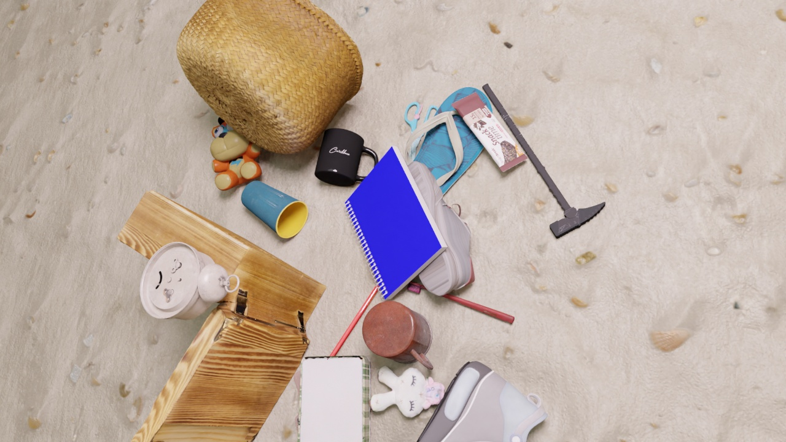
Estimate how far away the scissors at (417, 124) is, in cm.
106.9
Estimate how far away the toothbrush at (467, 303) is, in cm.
94.2
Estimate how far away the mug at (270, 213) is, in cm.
108.7
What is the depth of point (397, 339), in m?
0.858
